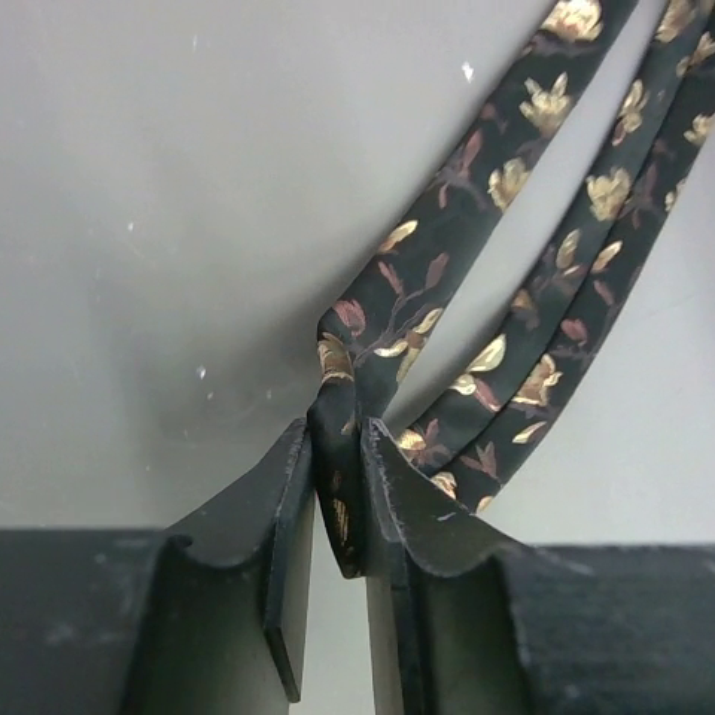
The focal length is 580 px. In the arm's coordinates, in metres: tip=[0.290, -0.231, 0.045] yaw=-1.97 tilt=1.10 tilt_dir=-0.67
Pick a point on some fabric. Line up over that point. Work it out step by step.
Fabric: at (376, 331)
Going straight down, the gripper lands at: (288, 436)
Offset right in the image ≈ 0.024 m
Offset up in the image ≈ 0.033 m
Image right, in the arm's axes = (cos(yaw), sin(yaw)) = (cos(-1.97), sin(-1.97)) = (-0.389, -0.921)
Image up, in the arm's axes = (-sin(yaw), cos(yaw)) = (0.921, -0.389)
Move = offset right * image right + offset up * image up = 0.024 * (-0.389, -0.921) + 0.033 * (0.921, -0.389) = (0.021, -0.035) m
Target = tip + move = (0.290, -0.231) + (0.021, -0.035) = (0.311, -0.266) m
Length of the move = sqrt(0.021^2 + (-0.035)^2) = 0.041 m
Lined up before the move (within 0.02 m)? 0.041 >= 0.02, so no
